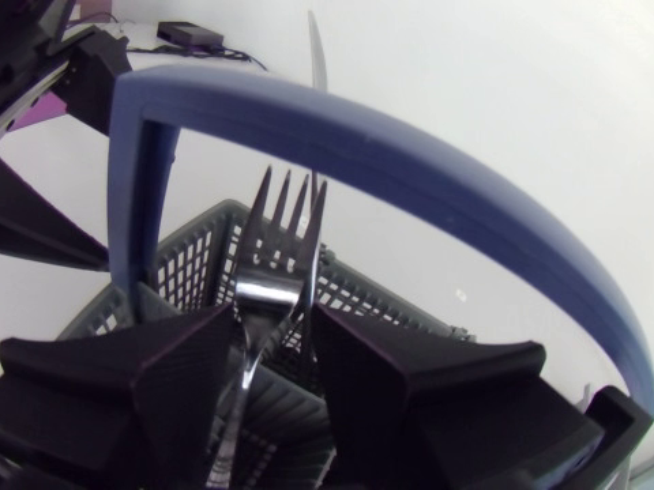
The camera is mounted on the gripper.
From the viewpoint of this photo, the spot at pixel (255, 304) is 10 cm away.
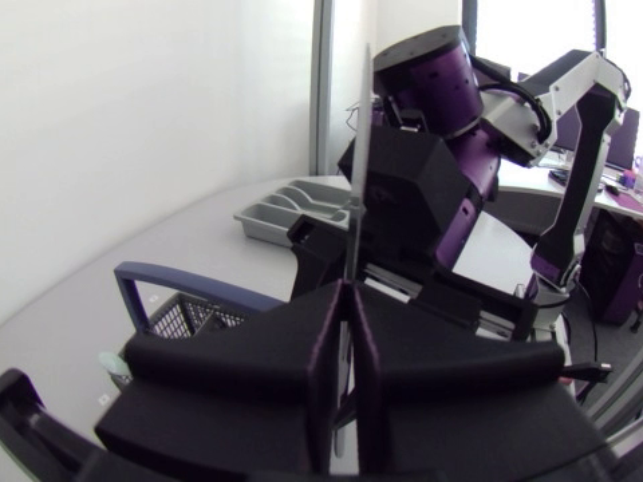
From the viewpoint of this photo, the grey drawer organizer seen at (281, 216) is 73 cm away.
